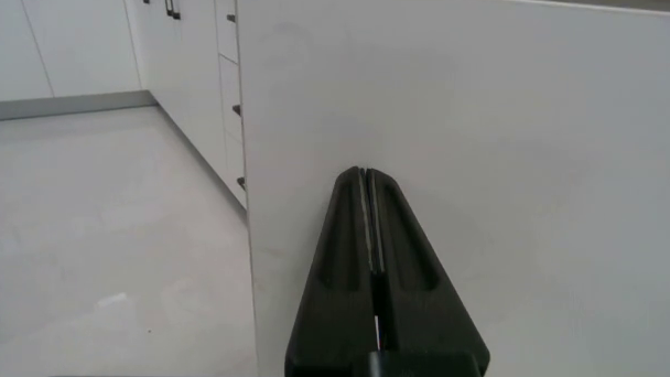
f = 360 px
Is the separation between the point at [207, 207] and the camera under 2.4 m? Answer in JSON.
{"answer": true}

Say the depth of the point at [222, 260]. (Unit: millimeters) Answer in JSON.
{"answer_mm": 1130}

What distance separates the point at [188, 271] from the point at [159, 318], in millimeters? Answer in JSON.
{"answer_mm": 173}

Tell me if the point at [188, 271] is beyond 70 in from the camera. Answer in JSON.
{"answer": false}

